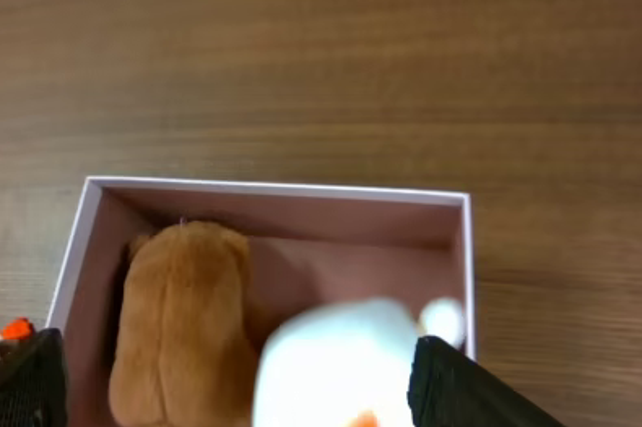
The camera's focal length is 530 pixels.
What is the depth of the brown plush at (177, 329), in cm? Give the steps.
Actual size ≈ 5.9 cm
Endpoints: (119, 329), (242, 329)
Apparent size = 242 − 119 = 123 px
Depth = focal length × actual size ÷ apparent size = 530 × 5.9 ÷ 123 = 25.4 cm
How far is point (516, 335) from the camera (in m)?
0.281
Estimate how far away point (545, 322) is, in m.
0.280
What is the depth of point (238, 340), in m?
0.250
